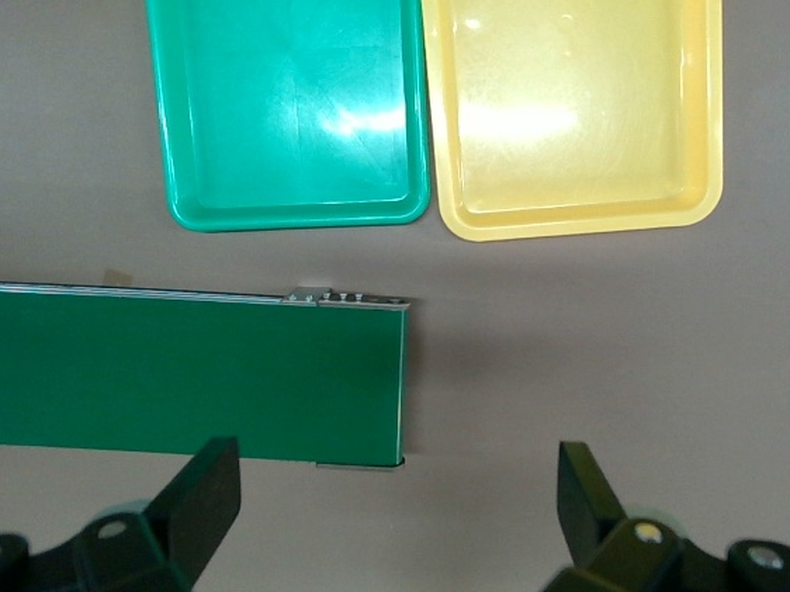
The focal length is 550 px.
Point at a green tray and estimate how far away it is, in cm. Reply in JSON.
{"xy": [284, 18], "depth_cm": 51.5}
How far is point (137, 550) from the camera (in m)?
0.10
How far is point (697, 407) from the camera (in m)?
0.56
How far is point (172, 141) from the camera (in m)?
0.52
